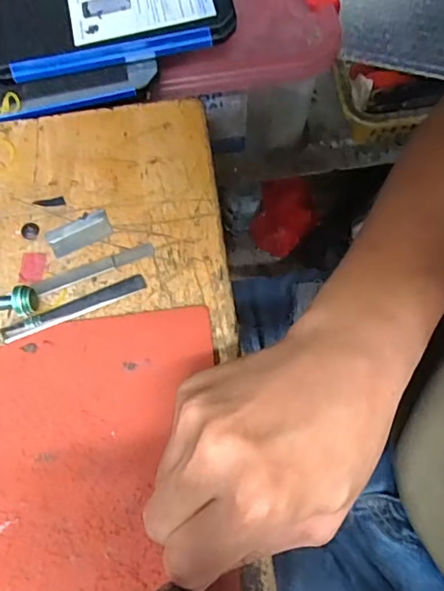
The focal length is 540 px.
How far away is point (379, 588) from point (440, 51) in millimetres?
446

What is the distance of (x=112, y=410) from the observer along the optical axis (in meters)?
0.288

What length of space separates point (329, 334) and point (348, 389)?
0.030 meters

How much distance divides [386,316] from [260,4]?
11.86 inches

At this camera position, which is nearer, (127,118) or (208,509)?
(208,509)

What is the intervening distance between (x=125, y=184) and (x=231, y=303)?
0.104 meters

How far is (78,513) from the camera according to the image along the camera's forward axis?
0.891 ft

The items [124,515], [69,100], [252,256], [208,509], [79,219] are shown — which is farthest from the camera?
[252,256]

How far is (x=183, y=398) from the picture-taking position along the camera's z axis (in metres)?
0.241

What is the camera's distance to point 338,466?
0.214 m

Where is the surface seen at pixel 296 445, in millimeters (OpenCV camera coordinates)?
(29, 59, 211)

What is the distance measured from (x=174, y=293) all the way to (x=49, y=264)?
7.8 centimetres

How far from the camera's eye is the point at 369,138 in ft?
1.728

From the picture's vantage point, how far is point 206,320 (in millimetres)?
305

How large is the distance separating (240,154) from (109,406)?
31.1 cm

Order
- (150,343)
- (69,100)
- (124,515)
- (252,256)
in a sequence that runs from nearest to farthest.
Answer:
(124,515) < (150,343) < (69,100) < (252,256)

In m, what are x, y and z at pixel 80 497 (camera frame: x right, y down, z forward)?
(-0.074, 0.105, 0.274)

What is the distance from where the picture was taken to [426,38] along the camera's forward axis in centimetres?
48.3

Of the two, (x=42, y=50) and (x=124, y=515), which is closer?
(x=124, y=515)

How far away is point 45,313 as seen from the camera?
1.017 ft

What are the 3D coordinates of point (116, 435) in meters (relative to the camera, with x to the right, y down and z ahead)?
(-0.056, 0.075, 0.284)

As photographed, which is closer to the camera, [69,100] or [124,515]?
[124,515]

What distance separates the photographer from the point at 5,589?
0.261 m
